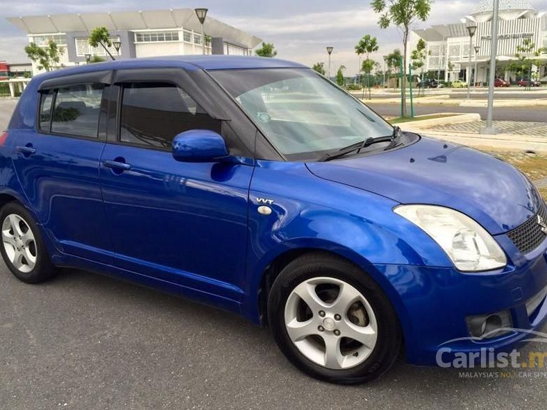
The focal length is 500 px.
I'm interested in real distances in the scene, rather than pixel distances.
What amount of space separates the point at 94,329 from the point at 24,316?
2.06 ft

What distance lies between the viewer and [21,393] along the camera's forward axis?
2708mm

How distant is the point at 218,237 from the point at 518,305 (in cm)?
158

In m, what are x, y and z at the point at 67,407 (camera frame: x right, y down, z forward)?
(-1.04, 1.03, 2.57)

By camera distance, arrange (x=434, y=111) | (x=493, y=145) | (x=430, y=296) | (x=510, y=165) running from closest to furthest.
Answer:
(x=430, y=296), (x=510, y=165), (x=493, y=145), (x=434, y=111)

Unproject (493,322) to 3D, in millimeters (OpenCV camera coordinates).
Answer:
(1042, 554, 2373)

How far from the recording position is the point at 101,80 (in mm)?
3525

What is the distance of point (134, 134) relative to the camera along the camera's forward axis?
331cm

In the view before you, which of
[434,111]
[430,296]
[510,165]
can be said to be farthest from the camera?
[434,111]

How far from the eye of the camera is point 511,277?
2.32 meters

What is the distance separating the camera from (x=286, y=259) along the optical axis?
269 cm

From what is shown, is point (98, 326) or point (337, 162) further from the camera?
point (98, 326)

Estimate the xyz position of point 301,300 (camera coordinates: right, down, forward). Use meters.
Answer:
(0.15, 0.51, 2.67)

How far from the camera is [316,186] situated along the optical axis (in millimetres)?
2564

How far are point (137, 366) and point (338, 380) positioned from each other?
1165mm

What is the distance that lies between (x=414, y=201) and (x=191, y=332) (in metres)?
1.72

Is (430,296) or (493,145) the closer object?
(430,296)

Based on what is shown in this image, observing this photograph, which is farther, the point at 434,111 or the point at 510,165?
the point at 434,111

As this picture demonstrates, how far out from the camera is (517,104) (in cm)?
2601

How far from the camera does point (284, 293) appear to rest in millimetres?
2647

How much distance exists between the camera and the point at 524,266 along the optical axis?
2.38m

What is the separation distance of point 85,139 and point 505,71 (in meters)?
84.2

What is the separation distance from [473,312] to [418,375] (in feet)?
2.02
